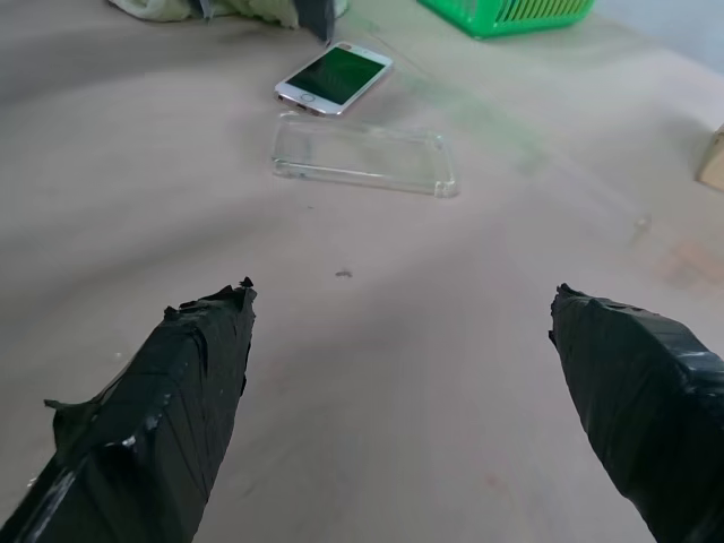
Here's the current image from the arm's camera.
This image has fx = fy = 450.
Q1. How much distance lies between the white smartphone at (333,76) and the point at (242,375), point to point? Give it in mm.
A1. approximately 307 mm

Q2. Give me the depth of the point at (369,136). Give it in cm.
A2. approximately 30.7 cm

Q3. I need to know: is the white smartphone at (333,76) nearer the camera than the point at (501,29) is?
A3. yes

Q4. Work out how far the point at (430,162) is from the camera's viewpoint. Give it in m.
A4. approximately 0.303 m

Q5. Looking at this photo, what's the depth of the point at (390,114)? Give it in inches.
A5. approximately 13.1 in

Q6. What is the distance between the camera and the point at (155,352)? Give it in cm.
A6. approximately 6.7 cm

